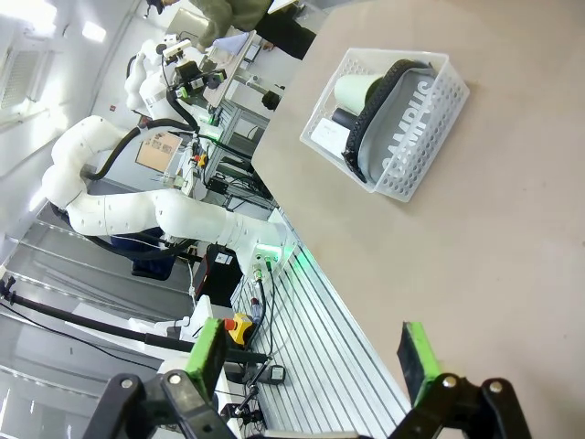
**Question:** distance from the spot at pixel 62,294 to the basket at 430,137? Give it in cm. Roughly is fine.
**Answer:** 340

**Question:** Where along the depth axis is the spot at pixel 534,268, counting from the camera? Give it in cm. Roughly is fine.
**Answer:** 27

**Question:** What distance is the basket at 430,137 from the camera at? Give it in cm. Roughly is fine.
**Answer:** 42

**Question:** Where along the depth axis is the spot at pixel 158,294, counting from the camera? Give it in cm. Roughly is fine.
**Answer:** 337

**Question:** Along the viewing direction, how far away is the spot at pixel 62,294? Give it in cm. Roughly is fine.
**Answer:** 265

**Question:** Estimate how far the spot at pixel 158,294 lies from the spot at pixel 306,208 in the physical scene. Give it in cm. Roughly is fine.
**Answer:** 315

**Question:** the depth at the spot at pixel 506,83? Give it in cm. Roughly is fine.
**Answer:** 35

